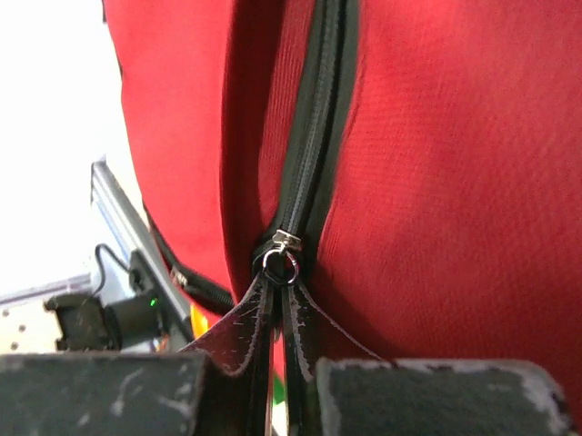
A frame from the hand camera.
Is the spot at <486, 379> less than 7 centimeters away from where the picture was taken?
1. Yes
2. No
1
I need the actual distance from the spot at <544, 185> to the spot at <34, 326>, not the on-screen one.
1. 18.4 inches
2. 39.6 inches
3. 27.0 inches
1
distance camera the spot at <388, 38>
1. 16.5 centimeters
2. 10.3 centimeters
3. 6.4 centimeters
2
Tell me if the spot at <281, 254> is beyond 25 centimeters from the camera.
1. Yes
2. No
2
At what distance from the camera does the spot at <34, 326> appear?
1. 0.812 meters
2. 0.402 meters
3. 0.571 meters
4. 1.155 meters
2
